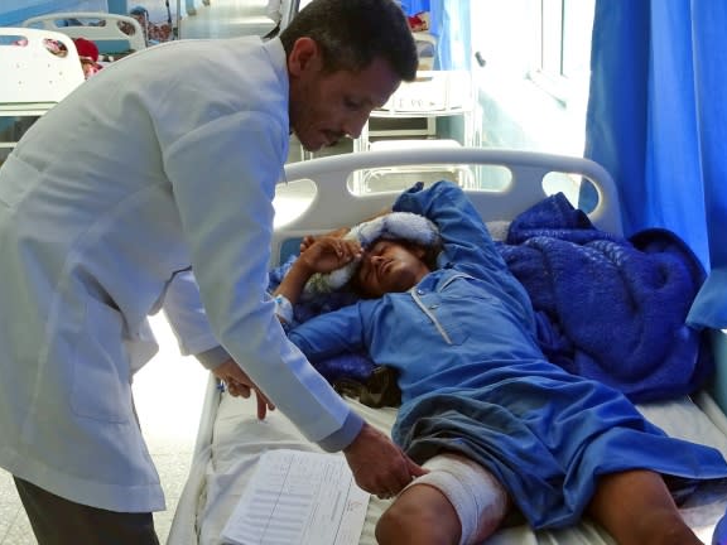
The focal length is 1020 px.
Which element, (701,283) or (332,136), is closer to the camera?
(332,136)

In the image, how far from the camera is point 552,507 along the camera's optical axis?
1.62 metres

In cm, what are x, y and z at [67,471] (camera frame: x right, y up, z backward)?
(-38, -25, -129)

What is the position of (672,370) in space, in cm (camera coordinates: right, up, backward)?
(62, -20, -204)

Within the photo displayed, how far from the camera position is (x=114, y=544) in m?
1.36

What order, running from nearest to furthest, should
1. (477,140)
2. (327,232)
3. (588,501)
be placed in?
(588,501) → (327,232) → (477,140)

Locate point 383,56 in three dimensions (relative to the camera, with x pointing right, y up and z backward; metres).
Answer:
(0.02, 0.26, -1.22)

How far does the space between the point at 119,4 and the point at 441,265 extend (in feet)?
25.3

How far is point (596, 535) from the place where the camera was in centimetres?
158

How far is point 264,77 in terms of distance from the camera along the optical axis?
122cm

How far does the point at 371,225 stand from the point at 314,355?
0.38 metres

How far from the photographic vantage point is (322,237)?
7.76ft

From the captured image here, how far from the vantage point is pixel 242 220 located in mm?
1149

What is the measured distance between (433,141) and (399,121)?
177cm

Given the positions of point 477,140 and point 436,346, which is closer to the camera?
point 436,346

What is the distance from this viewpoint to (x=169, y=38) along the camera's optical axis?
354 inches

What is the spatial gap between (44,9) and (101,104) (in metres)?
7.12

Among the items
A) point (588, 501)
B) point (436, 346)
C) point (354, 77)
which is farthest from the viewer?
point (436, 346)

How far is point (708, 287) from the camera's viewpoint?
6.64ft

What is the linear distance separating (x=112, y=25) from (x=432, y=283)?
196 inches

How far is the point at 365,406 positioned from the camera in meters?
2.08

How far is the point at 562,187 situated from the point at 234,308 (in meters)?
2.41

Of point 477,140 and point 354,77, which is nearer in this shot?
point 354,77
